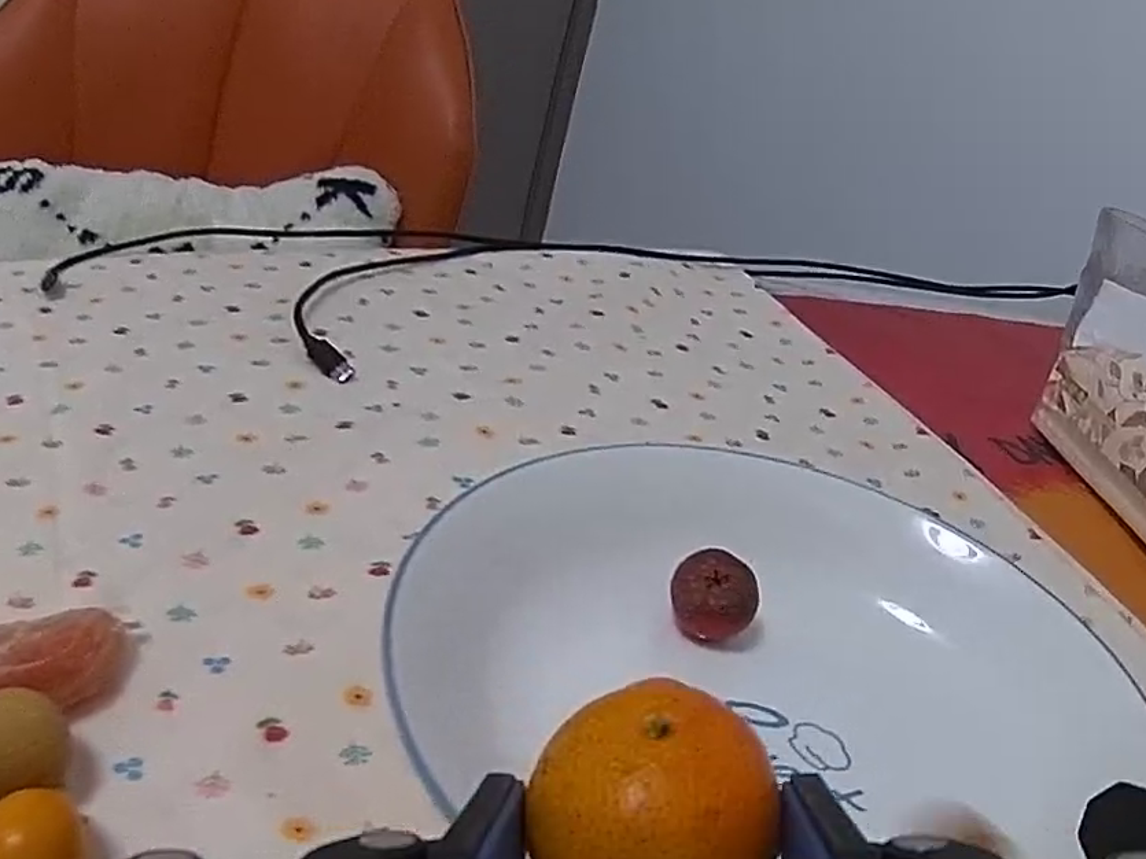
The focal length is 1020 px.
Which way, closer to the camera or farther from it, must the dark red fruit seen at (715, 593) be carried to arrive at the tan fruit seen at (10, 740)?
closer
Is the dark red fruit seen at (715, 593) wider than 5.5 centimeters across?
no
The tan fruit seen at (10, 740) stays where it is. Does the white plate seen at (1025, 629) need to be moved left or right to reach it?
left
